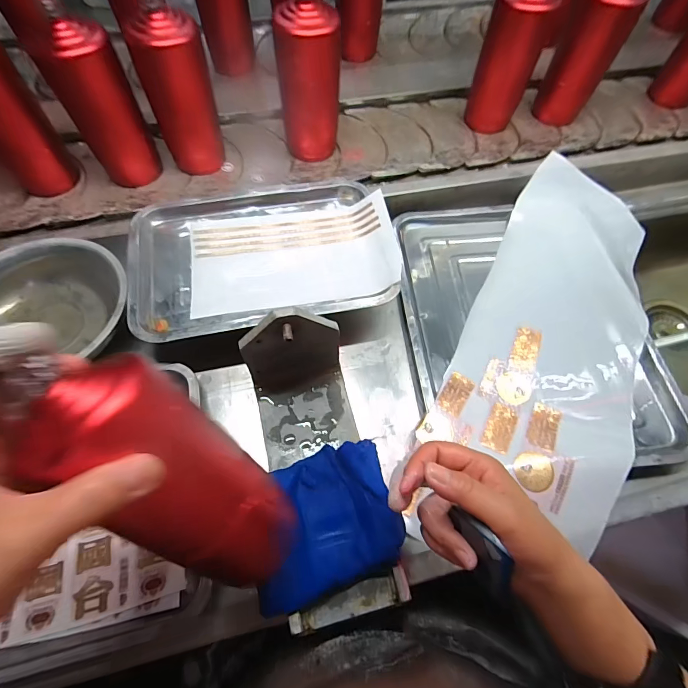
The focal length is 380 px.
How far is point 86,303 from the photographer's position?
48.2 centimetres

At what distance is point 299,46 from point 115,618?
64.1 centimetres

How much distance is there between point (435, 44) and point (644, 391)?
75.3 cm

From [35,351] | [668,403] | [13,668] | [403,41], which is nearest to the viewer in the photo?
[35,351]

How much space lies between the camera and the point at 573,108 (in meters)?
0.646

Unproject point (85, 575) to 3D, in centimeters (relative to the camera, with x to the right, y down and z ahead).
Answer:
(-23.6, 21.3, 33.3)

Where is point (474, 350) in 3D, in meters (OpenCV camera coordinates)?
(0.162, 0.009, 0.468)

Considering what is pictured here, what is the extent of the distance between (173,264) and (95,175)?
257 mm

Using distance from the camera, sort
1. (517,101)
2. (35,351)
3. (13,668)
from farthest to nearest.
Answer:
1. (517,101)
2. (13,668)
3. (35,351)

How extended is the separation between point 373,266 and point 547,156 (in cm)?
36.2

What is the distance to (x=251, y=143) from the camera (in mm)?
625

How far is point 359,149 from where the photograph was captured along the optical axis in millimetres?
615

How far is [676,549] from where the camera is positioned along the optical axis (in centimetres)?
91.0

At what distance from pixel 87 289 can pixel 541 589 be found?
1.885ft

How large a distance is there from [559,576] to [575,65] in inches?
28.03

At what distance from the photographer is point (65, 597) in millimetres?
325

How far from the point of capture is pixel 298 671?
313mm

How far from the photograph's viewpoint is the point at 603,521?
0.375 metres

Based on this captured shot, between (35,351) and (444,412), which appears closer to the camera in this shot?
(35,351)

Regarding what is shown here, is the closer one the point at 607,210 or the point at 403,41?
the point at 607,210

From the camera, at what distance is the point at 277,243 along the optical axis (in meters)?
0.486

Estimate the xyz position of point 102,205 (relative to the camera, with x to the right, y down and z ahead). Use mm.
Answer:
(-344, -195, 541)
